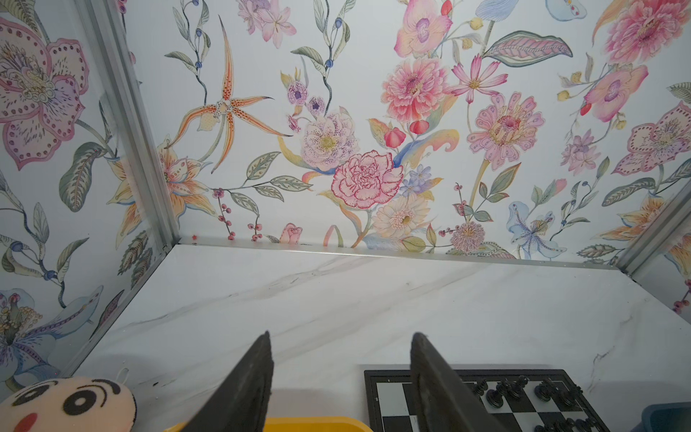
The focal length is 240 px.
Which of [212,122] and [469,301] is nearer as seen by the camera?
[212,122]

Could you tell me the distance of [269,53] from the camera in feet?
1.366

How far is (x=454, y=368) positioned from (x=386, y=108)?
1.433 ft

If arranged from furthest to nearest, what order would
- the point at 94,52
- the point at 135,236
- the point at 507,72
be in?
the point at 135,236 > the point at 507,72 > the point at 94,52

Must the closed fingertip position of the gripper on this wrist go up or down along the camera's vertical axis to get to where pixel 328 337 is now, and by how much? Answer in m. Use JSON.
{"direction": "down", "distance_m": 0.145}

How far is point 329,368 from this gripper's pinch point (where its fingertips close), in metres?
0.315

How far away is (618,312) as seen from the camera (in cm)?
51.6

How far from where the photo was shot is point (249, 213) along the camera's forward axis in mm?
563

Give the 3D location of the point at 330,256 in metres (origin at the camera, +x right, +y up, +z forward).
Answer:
(-0.028, -0.100, 0.559)

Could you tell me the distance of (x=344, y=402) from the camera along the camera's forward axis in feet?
1.067

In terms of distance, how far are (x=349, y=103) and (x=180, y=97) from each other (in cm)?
31.1

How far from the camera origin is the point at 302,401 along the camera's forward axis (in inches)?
12.65

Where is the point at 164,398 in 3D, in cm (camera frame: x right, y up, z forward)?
(-22.6, -22.4, 30.8)

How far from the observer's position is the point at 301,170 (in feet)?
1.719

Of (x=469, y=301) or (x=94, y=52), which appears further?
(x=469, y=301)

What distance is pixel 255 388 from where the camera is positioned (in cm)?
7.6

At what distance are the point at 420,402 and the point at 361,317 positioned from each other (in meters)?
0.371

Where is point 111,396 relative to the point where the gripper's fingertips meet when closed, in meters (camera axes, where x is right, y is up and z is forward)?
(-0.232, -0.125, 0.150)

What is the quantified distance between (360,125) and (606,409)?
573mm

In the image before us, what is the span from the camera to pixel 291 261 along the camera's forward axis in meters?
0.531

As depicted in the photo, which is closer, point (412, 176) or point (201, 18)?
point (201, 18)

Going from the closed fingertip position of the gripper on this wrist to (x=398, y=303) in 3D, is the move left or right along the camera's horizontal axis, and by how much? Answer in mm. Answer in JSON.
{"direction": "right", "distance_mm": 110}

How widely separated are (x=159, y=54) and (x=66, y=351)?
0.460m

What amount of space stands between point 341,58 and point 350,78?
0.035 metres

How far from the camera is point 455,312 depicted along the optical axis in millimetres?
469

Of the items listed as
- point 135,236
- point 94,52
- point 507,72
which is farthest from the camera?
point 135,236

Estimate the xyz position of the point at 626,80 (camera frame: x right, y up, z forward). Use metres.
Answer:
(0.545, 0.231, 0.464)
